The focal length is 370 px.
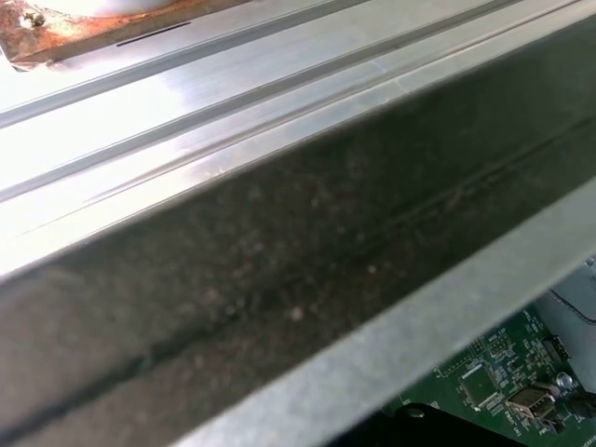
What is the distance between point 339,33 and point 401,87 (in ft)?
0.173

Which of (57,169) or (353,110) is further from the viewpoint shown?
(353,110)

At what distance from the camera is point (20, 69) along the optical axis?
0.191 m

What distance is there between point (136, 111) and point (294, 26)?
109 mm

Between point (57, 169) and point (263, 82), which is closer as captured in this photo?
point (57, 169)

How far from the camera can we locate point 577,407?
0.594 ft

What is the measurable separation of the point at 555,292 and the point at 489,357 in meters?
0.070

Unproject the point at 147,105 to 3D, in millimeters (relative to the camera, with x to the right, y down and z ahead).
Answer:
(-83, -67, 201)

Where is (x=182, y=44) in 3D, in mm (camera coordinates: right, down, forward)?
(-67, -107, 212)

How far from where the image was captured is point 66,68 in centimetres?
19.7

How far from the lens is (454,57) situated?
0.237 meters

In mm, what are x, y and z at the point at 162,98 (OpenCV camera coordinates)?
(-76, -72, 204)

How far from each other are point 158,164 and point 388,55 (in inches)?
6.17

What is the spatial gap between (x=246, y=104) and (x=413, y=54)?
0.115 meters

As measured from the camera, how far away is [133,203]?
18.6 centimetres

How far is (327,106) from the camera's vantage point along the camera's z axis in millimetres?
217

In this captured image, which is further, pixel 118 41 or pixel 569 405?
pixel 118 41

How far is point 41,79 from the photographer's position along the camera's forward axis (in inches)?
7.61

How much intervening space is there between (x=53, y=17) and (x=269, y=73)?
11.8 cm

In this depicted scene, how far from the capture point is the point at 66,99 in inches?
7.65

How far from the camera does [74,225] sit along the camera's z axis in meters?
0.180
